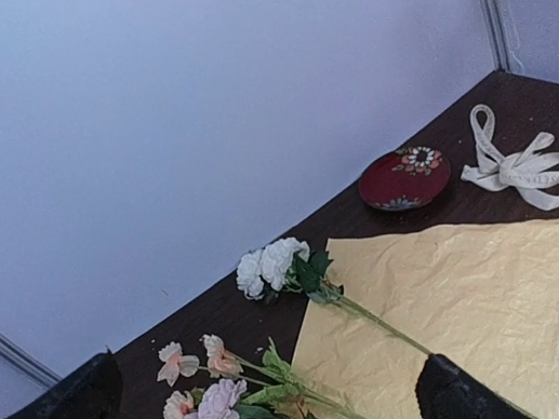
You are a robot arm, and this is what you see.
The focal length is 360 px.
The depth of the paper at (502, 299) is 33.7 centimetres.
With respect to the fingers, the paper at (502, 299) is located on the right.
